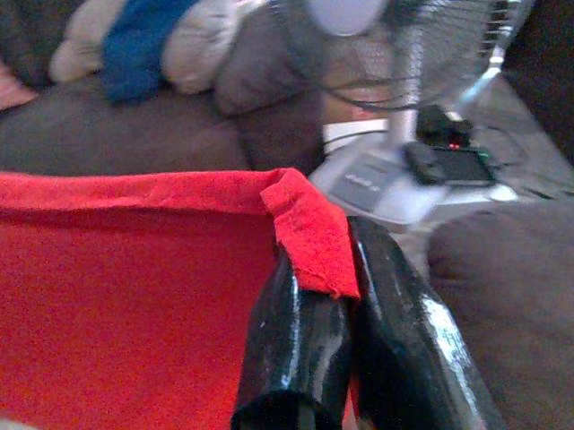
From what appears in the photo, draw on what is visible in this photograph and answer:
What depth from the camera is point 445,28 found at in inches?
15.80

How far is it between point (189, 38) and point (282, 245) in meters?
0.870

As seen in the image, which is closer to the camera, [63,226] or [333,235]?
[333,235]

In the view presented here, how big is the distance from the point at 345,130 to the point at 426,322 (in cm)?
84.9

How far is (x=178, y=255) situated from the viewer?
119 mm

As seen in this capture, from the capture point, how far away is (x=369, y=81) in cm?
49.7

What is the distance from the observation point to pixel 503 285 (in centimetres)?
31.0

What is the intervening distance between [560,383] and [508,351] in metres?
0.036

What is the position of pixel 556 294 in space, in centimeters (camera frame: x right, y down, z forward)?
(21.9, 6.8, 29.2)

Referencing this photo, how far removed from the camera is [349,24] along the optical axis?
1.332 ft

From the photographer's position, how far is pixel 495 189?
657 mm

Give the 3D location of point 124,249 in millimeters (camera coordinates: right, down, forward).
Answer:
(-57, 14, 127)

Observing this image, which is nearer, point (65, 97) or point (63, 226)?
point (63, 226)

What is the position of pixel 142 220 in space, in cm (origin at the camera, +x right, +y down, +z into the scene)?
(-4.8, 0.3, 12.0)

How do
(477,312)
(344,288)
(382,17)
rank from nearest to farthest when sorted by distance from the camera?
(344,288)
(477,312)
(382,17)

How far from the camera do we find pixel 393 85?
0.479 metres

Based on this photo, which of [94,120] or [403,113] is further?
[94,120]

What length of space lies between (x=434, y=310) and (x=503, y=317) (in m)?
0.293

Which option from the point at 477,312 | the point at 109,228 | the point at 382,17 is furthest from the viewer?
the point at 382,17

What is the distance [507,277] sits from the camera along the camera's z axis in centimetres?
31.2

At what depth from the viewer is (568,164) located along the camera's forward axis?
104.0 cm

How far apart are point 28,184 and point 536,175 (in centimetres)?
120.5
